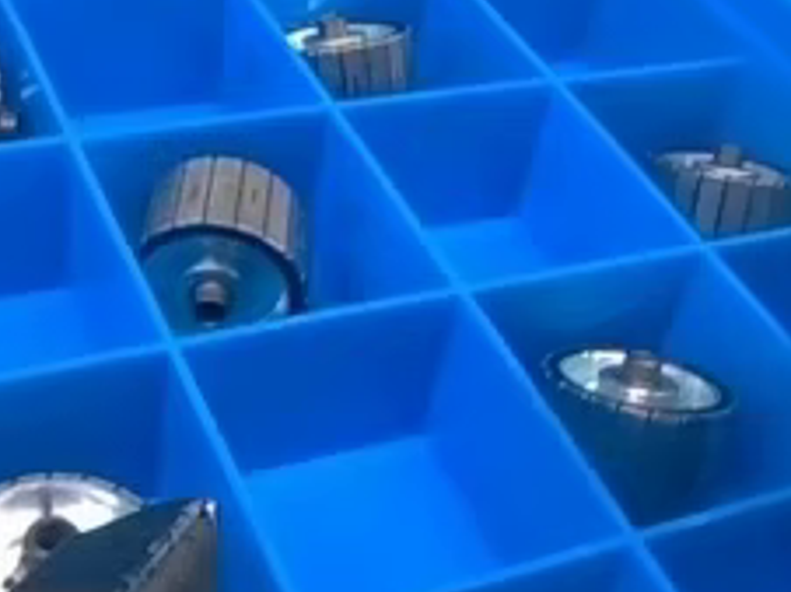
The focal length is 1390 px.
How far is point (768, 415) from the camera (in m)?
0.24
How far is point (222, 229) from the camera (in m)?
0.25
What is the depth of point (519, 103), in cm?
28.8
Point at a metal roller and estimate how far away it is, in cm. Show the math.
Location: (229, 229)
Edge pixels: (141, 243), (306, 243)
Size in pixels = 306 - 141 = 165 px
True size ≈ 2.9 cm
Distance = focal length × true size / size in pixels = 1390 × 2.9 / 165 = 24.4 cm
